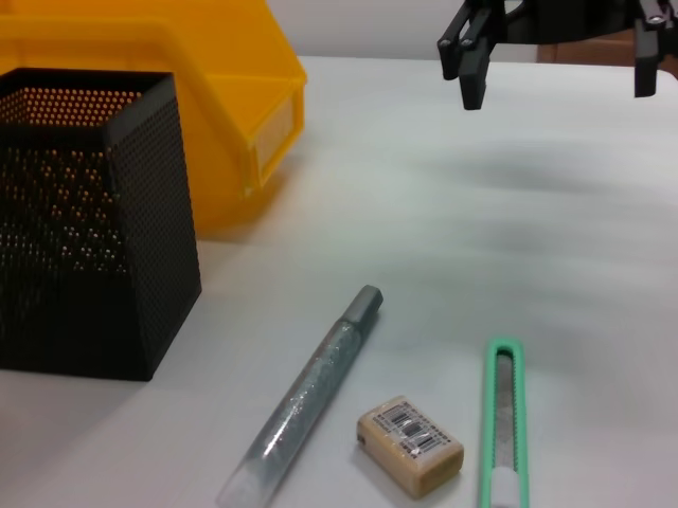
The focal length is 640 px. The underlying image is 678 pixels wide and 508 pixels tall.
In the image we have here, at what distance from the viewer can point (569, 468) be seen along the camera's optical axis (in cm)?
22.6

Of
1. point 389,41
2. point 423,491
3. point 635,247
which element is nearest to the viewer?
point 423,491

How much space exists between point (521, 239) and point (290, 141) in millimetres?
161

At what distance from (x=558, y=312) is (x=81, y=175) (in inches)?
8.55

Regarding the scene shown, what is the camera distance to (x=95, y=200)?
22.7 cm

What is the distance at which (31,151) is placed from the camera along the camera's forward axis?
0.721 ft

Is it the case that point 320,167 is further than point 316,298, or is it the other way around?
point 320,167

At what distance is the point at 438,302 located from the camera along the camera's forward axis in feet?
1.031

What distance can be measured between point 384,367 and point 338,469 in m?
0.058

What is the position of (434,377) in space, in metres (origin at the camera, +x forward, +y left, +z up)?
(0.267, -0.043, -0.050)

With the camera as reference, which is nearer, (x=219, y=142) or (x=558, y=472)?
(x=558, y=472)

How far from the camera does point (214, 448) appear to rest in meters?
0.235

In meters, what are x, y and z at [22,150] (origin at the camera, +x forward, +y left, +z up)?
(0.220, 0.104, 0.036)

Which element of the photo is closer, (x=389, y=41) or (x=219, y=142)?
(x=219, y=142)

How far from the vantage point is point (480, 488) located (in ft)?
0.713

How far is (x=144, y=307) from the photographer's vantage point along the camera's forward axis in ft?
0.837

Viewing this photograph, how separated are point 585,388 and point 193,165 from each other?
22.4 cm

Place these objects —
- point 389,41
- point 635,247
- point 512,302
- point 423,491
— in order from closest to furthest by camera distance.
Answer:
point 423,491
point 512,302
point 635,247
point 389,41

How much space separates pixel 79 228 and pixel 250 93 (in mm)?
242

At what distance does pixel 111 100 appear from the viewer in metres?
0.280

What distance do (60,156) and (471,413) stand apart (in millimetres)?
175

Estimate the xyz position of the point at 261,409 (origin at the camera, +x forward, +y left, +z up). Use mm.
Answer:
(252, 27, -59)

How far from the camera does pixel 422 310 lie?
12.13 inches
